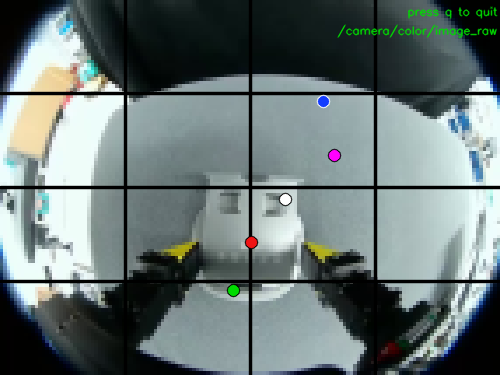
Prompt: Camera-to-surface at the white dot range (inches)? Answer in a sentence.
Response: Relative to the camera, the surface at the white dot sits at a depth of 4.2 inches.

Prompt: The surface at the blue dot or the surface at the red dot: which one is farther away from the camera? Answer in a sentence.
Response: Of the surface at the blue dot and the surface at the red dot, the one sitting further away is the surface at the blue dot.

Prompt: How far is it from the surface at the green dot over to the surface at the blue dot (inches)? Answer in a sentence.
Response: The surface at the green dot and the surface at the blue dot sit about 7.3 inches from each other.

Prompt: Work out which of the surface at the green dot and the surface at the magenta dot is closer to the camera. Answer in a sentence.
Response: Of the surface at the green dot and the surface at the magenta dot, the shallower in depth is the surface at the green dot.

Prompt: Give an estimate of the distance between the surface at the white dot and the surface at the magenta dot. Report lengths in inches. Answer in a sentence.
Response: Measured in 3D, the distance from the surface at the white dot to the surface at the magenta dot is 2.6 inches.

